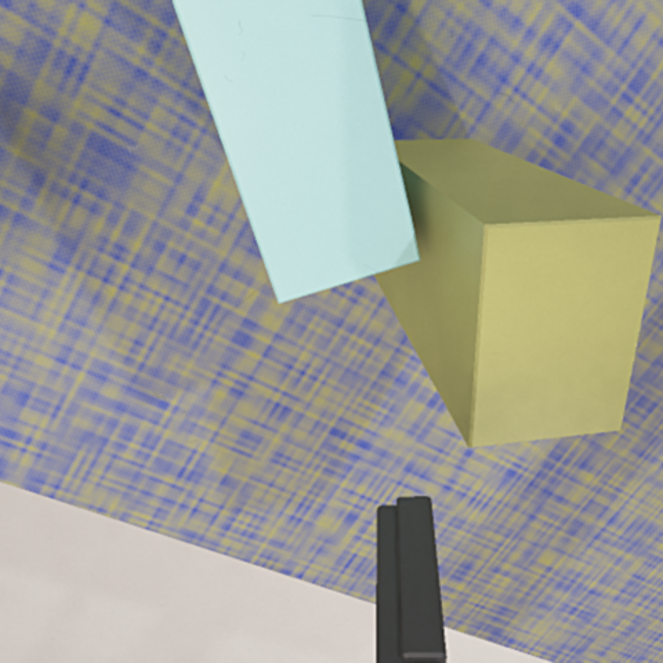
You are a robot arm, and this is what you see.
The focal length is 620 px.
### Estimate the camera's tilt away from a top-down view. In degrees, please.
~25°

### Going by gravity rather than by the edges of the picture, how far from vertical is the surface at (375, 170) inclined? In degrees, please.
~90°

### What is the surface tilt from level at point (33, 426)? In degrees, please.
~0°

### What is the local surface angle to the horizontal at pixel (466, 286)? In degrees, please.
~90°

